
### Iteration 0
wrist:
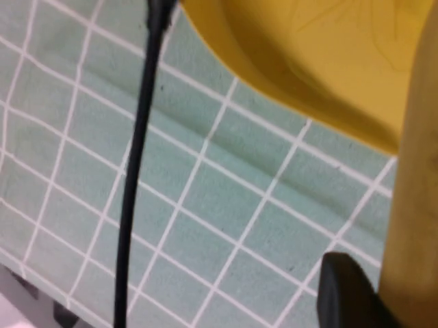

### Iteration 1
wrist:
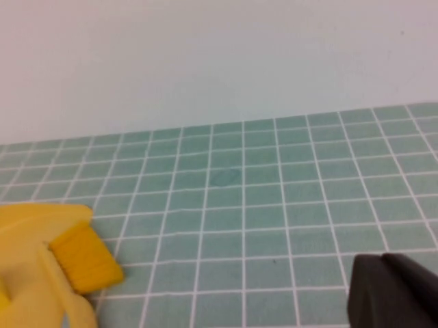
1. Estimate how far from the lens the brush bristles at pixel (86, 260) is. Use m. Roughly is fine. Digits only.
0.43
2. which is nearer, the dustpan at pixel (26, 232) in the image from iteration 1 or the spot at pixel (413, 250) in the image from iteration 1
spot at pixel (413, 250) in the image from iteration 1
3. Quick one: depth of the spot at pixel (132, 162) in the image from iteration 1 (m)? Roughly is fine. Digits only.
0.60
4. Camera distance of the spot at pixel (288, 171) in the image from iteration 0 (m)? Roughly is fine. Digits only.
0.24
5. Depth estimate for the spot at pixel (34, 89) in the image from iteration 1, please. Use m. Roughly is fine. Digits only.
0.61
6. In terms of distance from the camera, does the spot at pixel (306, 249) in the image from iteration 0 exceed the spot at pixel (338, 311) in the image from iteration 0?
yes
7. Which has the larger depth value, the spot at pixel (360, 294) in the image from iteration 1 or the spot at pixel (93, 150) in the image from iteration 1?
spot at pixel (93, 150) in the image from iteration 1
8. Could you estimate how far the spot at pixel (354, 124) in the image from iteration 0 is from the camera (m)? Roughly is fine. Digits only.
0.22
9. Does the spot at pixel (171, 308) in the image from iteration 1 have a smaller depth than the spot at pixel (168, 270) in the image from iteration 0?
no
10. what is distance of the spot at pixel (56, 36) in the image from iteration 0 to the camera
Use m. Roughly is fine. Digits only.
0.27
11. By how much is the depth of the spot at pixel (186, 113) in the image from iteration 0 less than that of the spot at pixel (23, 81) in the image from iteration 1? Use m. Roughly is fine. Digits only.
0.35
